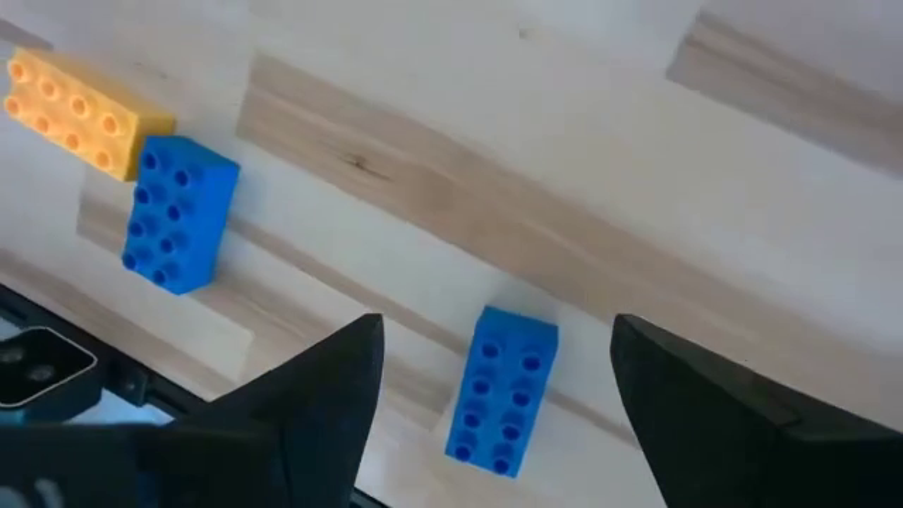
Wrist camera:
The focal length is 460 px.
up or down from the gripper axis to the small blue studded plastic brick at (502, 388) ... down
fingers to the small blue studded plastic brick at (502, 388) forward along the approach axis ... 5.4 centimeters
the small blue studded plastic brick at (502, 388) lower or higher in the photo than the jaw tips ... lower
